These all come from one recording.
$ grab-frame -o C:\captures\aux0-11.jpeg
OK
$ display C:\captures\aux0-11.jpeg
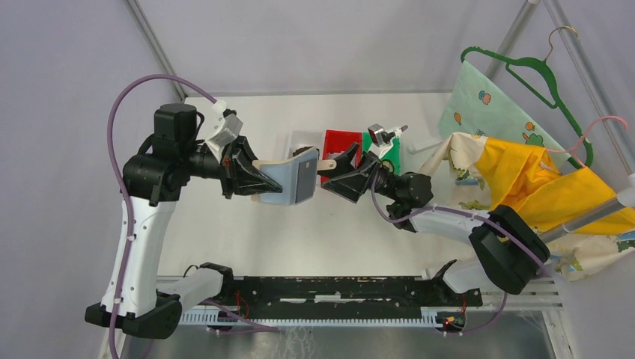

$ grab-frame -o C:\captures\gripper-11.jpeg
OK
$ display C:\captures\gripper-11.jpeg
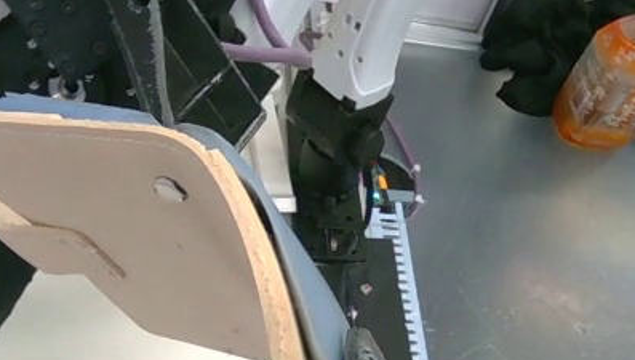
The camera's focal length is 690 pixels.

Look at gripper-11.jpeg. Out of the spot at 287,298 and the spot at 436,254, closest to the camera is the spot at 287,298.
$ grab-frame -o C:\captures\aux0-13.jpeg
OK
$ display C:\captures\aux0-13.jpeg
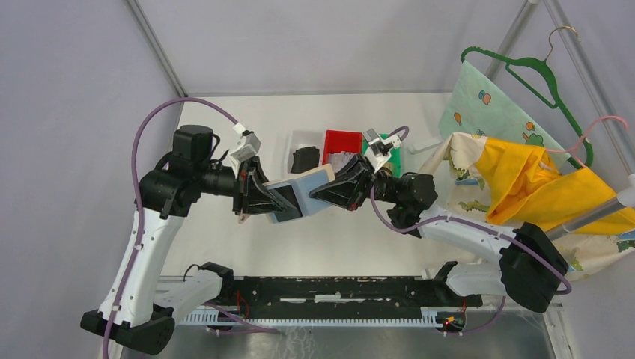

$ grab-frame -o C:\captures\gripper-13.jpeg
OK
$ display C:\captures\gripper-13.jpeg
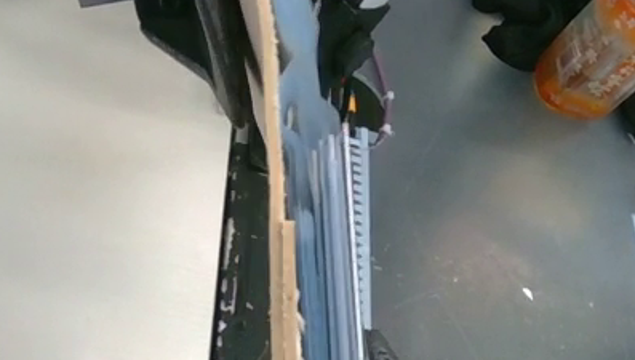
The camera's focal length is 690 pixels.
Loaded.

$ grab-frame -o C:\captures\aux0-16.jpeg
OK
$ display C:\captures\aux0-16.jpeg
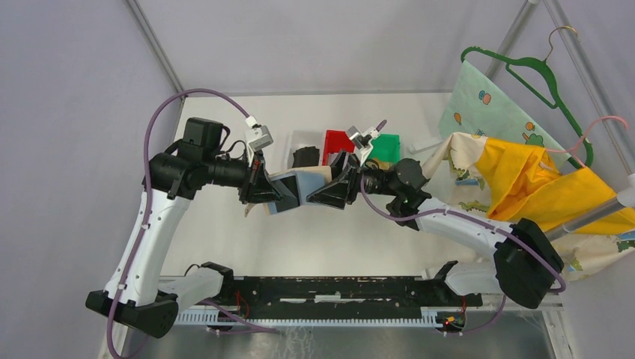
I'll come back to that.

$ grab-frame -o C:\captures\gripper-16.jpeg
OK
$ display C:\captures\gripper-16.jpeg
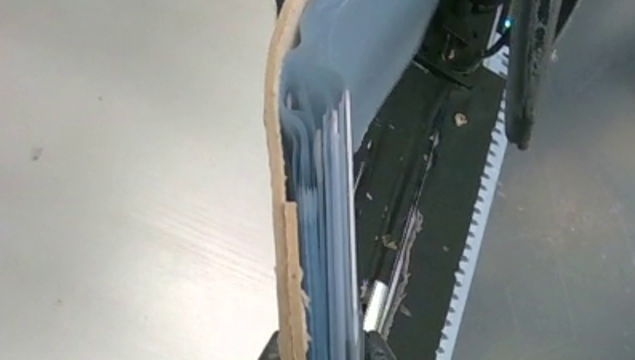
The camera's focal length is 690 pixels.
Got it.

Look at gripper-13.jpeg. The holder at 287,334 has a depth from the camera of 9.8 centimeters.
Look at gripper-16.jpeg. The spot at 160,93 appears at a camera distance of 47.5 centimeters.
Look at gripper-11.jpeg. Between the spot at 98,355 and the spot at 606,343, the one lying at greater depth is the spot at 606,343.
